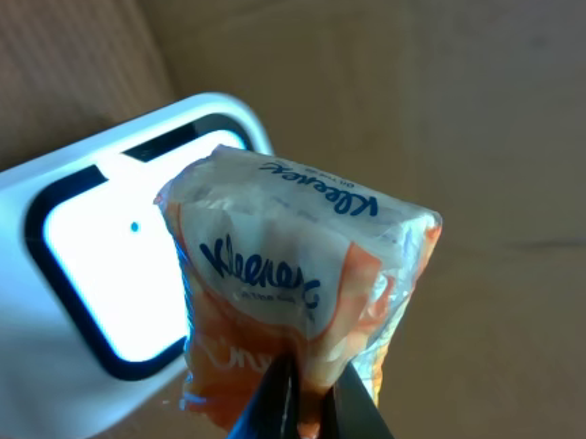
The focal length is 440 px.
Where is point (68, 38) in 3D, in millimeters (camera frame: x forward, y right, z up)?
(207, -104, 84)

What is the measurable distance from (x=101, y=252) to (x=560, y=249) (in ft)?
0.664

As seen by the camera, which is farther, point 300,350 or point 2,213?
point 2,213

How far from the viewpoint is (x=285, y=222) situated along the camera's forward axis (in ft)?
0.276

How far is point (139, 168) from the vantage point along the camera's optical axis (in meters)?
0.144

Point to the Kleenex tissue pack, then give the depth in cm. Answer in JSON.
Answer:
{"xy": [295, 267], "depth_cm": 8.3}

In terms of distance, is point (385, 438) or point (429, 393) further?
point (429, 393)

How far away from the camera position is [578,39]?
16.8 cm

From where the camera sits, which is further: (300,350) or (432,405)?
(432,405)

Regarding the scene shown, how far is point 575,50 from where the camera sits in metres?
0.170

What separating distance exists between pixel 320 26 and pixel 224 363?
6.70 inches

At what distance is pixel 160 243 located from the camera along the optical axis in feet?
0.496

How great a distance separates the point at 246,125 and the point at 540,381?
22.3 centimetres

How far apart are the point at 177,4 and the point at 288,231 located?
210mm

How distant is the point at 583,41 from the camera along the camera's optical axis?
167 millimetres

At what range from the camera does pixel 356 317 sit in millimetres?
81

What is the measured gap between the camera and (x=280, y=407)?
71mm

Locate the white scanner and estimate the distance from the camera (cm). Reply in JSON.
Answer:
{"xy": [4, 249], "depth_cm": 12.4}

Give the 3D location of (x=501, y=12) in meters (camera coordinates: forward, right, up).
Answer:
(0.175, 0.085, 0.085)
